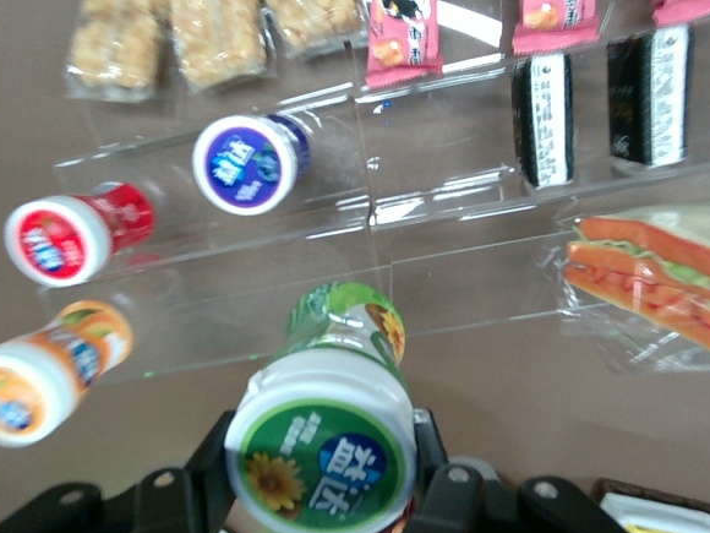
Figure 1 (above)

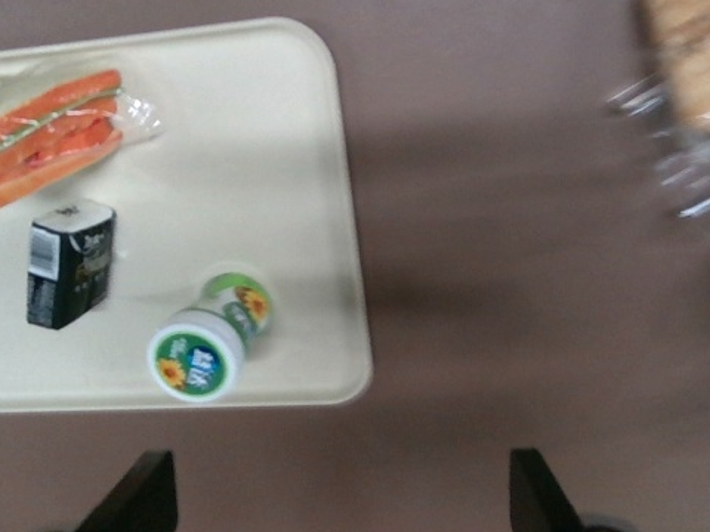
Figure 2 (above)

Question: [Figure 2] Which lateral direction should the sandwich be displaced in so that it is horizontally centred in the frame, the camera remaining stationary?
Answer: right

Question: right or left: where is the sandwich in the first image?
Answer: right

